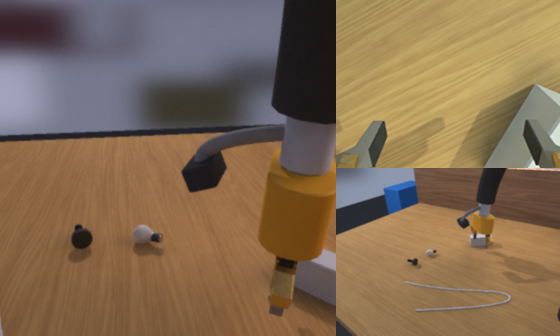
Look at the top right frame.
* **range to point (392, 141):** 178 mm
* **estimated depth of point (501, 125):** 177 mm
* **point (552, 23) or point (449, 125) farther away:** point (449, 125)
* **range to point (483, 120):** 174 mm
* **the block at (514, 160) to point (501, 125) straight line:** 32 mm
* **the block at (514, 160) depth estimate:** 154 mm
* **depth to point (339, 24):** 138 mm
* **point (399, 27) z-depth:** 140 mm
